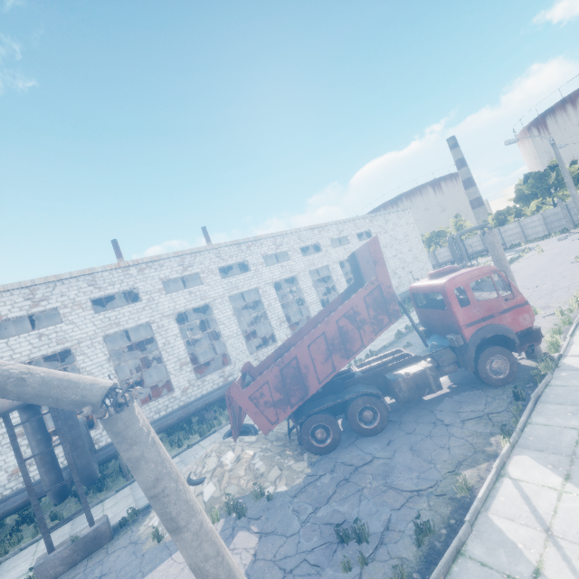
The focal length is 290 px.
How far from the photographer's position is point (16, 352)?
633 inches

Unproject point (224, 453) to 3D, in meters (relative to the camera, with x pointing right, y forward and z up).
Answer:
(-2.12, 9.49, -5.38)

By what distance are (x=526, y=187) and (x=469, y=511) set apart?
55.0 metres

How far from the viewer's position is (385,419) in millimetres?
8977

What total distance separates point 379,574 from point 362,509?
4.84ft

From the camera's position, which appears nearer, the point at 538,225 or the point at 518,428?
the point at 518,428

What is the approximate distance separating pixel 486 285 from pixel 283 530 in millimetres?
26065

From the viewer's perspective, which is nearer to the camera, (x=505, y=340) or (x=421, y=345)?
(x=505, y=340)

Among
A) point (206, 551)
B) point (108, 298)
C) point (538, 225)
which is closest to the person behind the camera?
point (206, 551)

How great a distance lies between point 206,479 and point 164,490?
6.86 m

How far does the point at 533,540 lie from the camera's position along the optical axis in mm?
4594

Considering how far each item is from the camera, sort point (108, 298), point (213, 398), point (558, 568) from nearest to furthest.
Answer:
point (558, 568)
point (213, 398)
point (108, 298)

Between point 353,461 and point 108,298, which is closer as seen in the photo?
point 353,461

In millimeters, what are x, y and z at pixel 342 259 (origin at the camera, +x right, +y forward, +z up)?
(5856, 32031, 3353)

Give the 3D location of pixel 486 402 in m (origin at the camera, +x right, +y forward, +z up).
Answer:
(5.87, 8.64, -3.36)

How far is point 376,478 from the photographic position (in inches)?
285

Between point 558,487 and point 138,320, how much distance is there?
21.0 meters

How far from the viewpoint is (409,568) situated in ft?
16.0

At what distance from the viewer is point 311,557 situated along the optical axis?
5.65 meters

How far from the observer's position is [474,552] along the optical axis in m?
4.74

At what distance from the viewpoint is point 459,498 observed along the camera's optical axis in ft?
18.7

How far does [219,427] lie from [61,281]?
13328mm

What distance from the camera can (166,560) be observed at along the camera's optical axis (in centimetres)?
712
